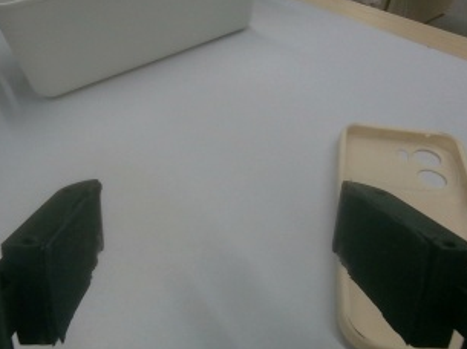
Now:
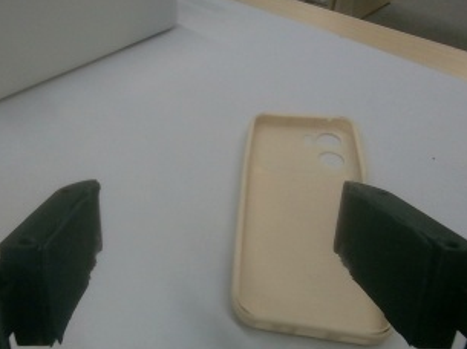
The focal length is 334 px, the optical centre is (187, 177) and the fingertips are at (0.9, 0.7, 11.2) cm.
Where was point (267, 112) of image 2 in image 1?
[359, 123]
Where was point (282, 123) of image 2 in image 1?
[374, 135]
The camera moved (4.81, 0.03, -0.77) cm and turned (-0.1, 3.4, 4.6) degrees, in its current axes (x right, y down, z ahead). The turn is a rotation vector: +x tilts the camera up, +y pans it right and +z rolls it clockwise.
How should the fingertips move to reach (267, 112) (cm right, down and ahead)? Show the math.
Match in image 1: (359, 123)
Lens distortion: small
Corrected for the turn = (359, 123) rotated by (0.1, -3.4, -4.6) degrees = (330, 111)
Disparity in x = 330 - 267 = 63 px
Pixels from centre = 330 - 187 = 143 px
Depth = (focal length * move right - pixels from centre * move ahead) / disparity = (334 * 4.81 - 143 * (-0.77)) / 63 = (1606.54 - (-110.11)) / 63 = 1716.65 / 63 = 27.2 cm
Right of the camera = (x - centre x) * depth / focal length = (267 - 187) * 27.2 / 334 = 6.5 cm
Down from the camera = (y - centre y) * depth / focal length = (112 - 177) * 27.2 / 334 = -5.3 cm
From the fingertips = (right, down, depth) - fingertips = (6.5, -5.3, 27.2) - (0.9, 0.7, 11.2) = (5.6, -6.0, 16.0) cm
Would closing now pinch that exact spot? no
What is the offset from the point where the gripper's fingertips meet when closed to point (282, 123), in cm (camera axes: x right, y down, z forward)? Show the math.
Match in image 1: (374, 135)
Lens distortion: small
Corrected for the turn = (374, 135) rotated by (0.1, -3.4, -4.6) degrees = (345, 122)
Disparity in x = 345 - 282 = 63 px
Pixels from centre = 345 - 187 = 158 px
Depth = (focal length * move right - pixels from centre * move ahead) / disparity = (334 * 4.81 - 158 * (-0.77)) / 63 = (1606.54 - (-121.66)) / 63 = 1728.2 / 63 = 27.4 cm
Right of the camera = (x - centre x) * depth / focal length = (282 - 187) * 27.4 / 334 = 7.8 cm
Down from the camera = (y - centre y) * depth / focal length = (123 - 177) * 27.4 / 334 = -4.4 cm
From the fingertips = (right, down, depth) - fingertips = (7.8, -4.4, 27.4) - (0.9, 0.7, 11.2) = (6.9, -5.1, 16.2) cm
Would closing now pinch that exact spot? no
